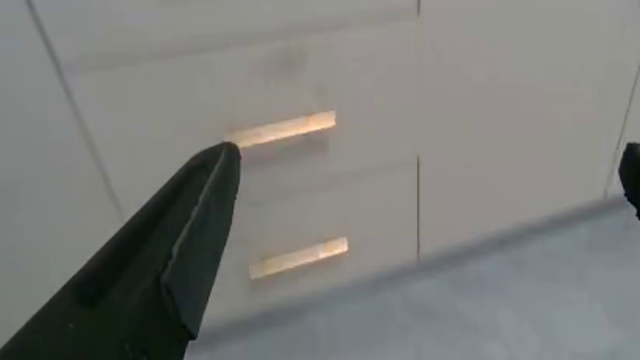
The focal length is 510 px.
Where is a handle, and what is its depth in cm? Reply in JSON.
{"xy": [330, 248], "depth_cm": 76.6}
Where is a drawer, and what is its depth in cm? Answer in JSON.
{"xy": [134, 2], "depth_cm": 48.7}
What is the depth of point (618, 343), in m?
0.835
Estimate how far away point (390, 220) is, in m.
0.791
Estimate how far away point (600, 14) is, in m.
0.725
